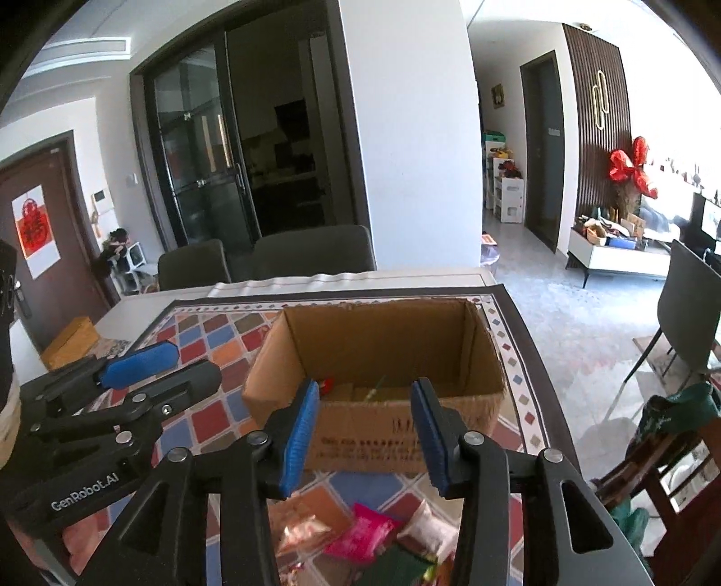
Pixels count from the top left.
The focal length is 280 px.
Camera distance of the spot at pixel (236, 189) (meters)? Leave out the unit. 1.496
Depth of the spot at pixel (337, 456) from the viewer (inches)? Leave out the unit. 10.4
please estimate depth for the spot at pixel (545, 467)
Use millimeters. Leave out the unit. 60
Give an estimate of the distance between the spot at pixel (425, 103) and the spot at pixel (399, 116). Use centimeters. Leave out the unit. 14.6
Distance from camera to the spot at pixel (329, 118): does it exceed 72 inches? no
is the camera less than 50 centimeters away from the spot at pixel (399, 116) no
